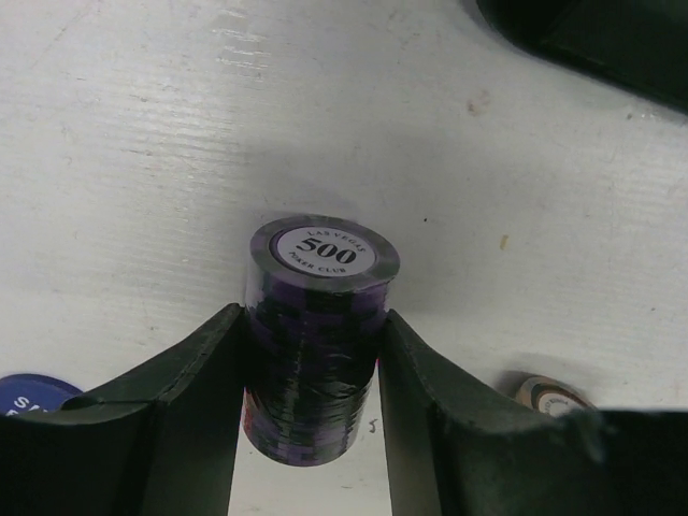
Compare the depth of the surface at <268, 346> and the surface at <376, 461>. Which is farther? the surface at <376, 461>
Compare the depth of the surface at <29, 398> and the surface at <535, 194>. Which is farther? the surface at <29, 398>
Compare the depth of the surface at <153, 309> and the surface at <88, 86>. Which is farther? the surface at <153, 309>
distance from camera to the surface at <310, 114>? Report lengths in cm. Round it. roughly 12cm
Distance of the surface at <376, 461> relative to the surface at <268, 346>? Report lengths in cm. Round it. roughly 11cm
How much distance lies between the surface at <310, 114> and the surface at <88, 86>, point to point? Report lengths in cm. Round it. roughly 6cm
